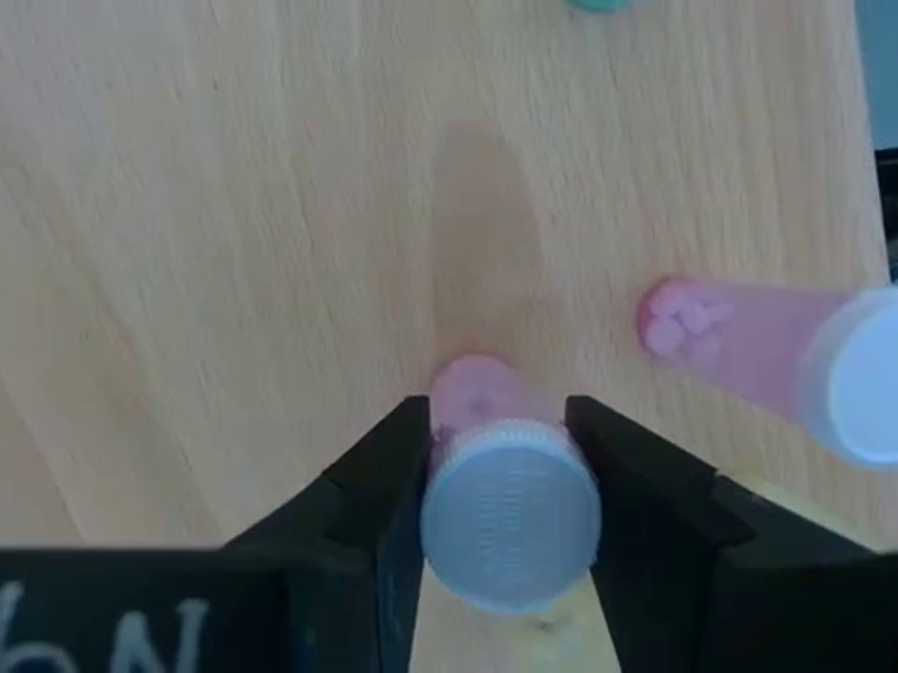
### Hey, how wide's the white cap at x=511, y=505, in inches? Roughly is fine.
Close to 1 in.

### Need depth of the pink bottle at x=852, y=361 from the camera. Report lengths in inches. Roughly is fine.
Roughly 3 in.

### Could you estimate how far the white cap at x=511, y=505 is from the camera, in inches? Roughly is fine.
That's 3 in.

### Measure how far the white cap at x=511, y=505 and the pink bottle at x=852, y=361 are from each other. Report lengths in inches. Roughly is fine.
2 in

